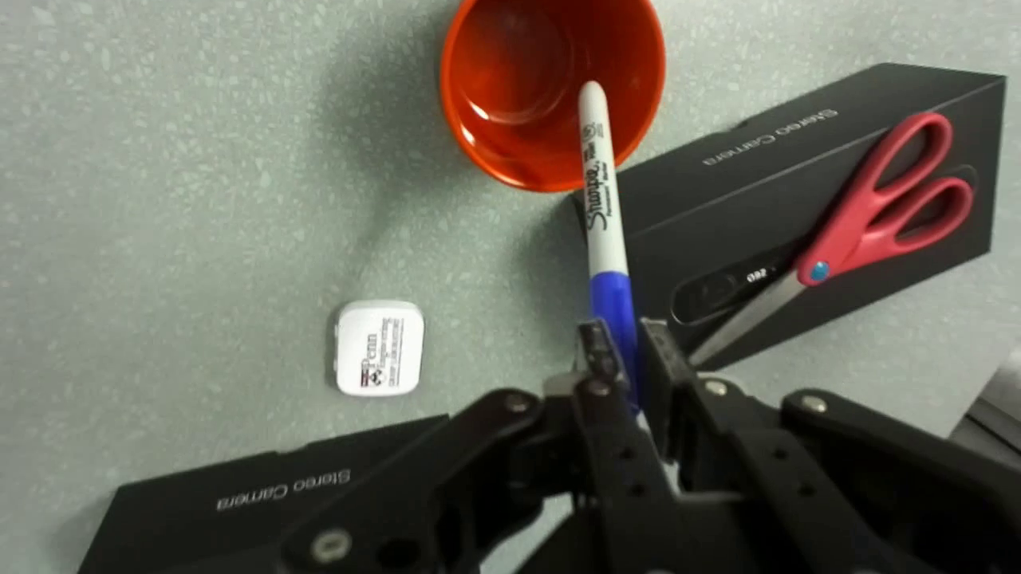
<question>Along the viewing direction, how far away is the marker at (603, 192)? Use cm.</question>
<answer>It's roughly 19.7cm from the lens.</answer>
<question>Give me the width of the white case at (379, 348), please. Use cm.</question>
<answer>The white case at (379, 348): about 4.9cm.</answer>
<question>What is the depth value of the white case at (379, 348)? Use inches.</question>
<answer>The camera is 13.3in from the white case at (379, 348).</answer>
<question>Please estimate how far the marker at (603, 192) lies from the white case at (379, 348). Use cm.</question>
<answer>19.0cm</answer>
